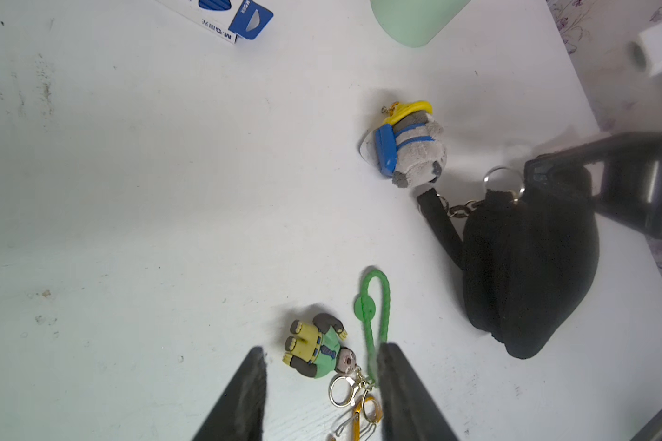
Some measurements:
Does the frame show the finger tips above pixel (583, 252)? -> No.
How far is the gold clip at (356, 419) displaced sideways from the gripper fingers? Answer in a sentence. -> Laterally, the gold clip at (356, 419) lies away from the gripper tips by 2.5 cm to the right.
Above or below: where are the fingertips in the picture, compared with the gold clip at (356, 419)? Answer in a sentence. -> In the picture, the fingertips are above the gold clip at (356, 419).
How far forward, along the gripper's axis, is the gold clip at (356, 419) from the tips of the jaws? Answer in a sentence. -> The approach depth from the fingertips to the gold clip at (356, 419) is about 8.5 cm.
